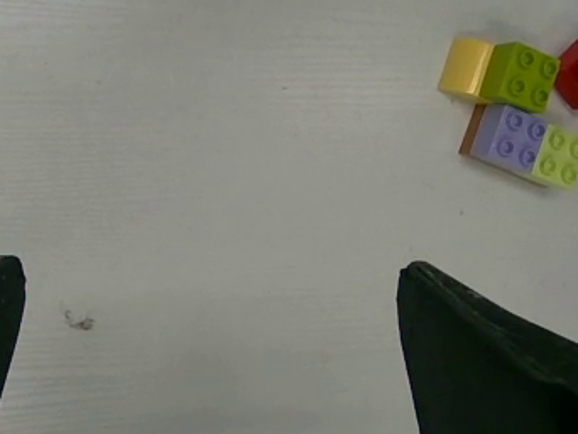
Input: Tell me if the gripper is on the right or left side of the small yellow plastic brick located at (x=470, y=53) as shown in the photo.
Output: left
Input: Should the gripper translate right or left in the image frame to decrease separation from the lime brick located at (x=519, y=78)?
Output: right
